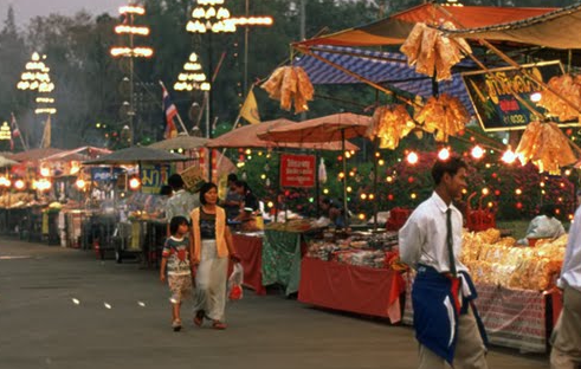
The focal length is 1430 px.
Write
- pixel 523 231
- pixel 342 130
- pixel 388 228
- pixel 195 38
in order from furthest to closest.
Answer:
pixel 195 38, pixel 523 231, pixel 342 130, pixel 388 228

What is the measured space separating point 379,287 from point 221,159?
682 inches

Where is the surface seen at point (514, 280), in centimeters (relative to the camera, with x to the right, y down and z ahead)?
(208, 90, 1361)

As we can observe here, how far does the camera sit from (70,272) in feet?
81.7

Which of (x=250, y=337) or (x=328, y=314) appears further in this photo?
(x=328, y=314)

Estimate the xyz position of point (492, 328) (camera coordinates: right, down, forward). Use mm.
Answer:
(1922, 1368, 13906)

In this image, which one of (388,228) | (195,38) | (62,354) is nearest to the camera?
(62,354)

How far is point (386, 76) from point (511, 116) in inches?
172

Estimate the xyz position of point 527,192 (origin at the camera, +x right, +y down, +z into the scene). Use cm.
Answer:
(632, 20, 3900)

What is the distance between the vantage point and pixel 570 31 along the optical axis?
40.6 ft

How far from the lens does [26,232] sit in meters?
40.0

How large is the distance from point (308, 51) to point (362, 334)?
3.70 m

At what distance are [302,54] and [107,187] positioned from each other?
2027cm

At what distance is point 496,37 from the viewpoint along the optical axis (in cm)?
1290

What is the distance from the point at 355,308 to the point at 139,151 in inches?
519

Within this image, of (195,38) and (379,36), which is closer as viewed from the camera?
(379,36)

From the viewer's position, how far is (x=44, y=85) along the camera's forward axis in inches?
2369

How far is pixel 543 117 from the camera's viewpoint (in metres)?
14.3

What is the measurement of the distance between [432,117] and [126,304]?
4.78m

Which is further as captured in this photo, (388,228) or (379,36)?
(388,228)

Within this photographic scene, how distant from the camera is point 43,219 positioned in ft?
124

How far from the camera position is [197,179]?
2905cm

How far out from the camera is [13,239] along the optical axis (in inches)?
1574
